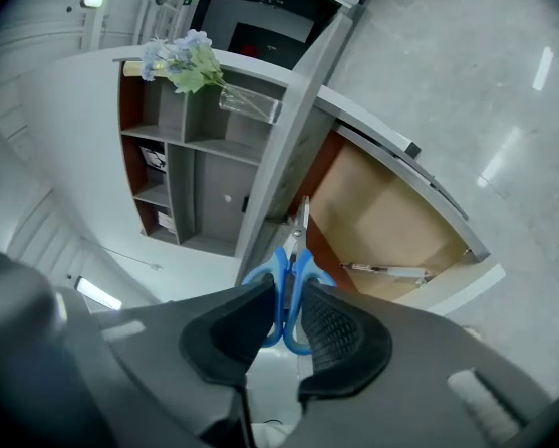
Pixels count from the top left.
Question: Find the real distance, not the image one, between the point at <333, 189> and the point at <380, 159>. (Unit: centimetres)
Answer: 12.7 cm.

Question: How much is the distance from the point at <400, 252> to the point at <246, 78>? (Unit: centimetres)
Answer: 61.4 cm.

Question: Compared with the point at <291, 197>, is the point at <180, 272> closer to the camera? True or false?
Answer: False.

Question: The point at <333, 189> is less than 39 cm from camera, true? True or false?
Answer: True.

Question: How far from the camera would you say the point at <400, 252> is? (Unit: centimetres)
Answer: 16.4 cm.

